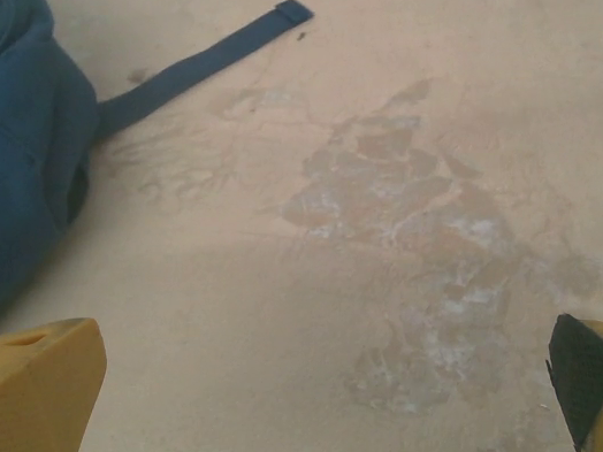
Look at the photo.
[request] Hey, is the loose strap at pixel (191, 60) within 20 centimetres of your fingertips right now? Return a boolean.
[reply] false
